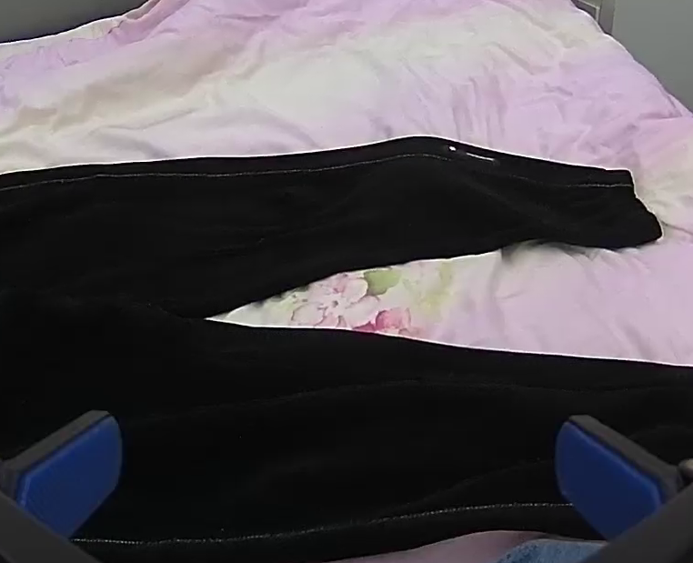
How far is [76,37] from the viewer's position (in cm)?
117.4

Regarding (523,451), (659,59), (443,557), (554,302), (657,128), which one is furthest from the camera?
(659,59)

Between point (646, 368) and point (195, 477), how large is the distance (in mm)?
395

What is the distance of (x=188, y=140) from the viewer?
86.7 cm

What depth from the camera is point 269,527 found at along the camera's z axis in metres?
0.45

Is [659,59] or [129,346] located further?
[659,59]

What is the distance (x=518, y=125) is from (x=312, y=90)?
0.982 feet

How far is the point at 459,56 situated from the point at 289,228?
45.6 centimetres

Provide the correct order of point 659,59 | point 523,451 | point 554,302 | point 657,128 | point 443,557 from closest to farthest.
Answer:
point 443,557 → point 523,451 → point 554,302 → point 657,128 → point 659,59

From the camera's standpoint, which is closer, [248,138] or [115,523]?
[115,523]

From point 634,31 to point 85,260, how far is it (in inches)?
61.91

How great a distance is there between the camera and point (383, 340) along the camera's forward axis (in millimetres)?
571

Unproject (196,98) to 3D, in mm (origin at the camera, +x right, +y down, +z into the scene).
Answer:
(-220, -267, 951)

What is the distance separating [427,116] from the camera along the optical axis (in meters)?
0.87

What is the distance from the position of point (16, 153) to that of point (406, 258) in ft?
1.87

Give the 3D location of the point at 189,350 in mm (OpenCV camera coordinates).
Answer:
(-134, 60, 569)

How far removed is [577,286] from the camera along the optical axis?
0.65 m

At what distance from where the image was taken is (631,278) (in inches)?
25.59

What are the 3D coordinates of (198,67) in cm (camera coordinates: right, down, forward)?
(-22.5, -32.3, 97.6)

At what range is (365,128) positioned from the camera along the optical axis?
0.87 meters

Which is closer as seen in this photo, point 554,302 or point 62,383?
point 62,383

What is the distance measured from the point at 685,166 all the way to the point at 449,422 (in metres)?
0.48

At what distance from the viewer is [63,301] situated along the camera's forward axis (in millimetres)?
574
